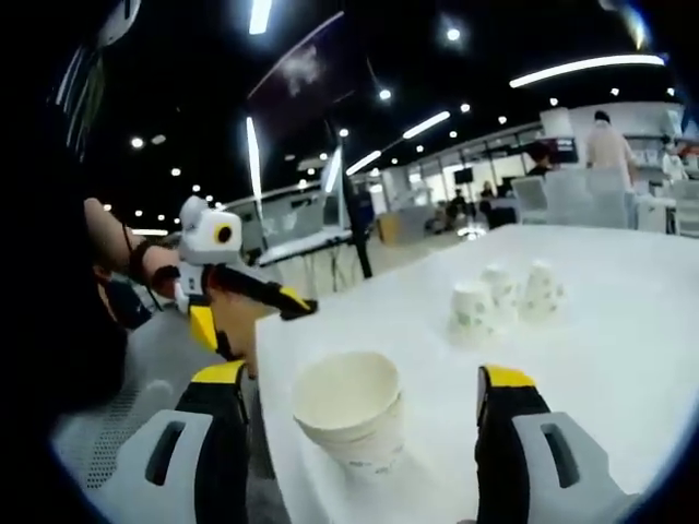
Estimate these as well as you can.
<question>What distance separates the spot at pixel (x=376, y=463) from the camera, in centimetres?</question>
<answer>11.3</answer>
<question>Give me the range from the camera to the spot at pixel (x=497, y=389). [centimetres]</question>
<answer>7.5</answer>
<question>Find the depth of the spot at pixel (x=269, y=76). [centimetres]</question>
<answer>61.9</answer>
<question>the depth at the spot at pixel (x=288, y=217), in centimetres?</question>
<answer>529.7</answer>
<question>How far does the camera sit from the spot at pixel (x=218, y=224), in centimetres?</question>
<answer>23.4</answer>
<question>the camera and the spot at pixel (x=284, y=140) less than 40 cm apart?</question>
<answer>No</answer>
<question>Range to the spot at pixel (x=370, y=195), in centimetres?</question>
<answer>505.8</answer>
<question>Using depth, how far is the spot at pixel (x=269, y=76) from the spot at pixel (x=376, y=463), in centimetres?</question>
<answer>106.8</answer>
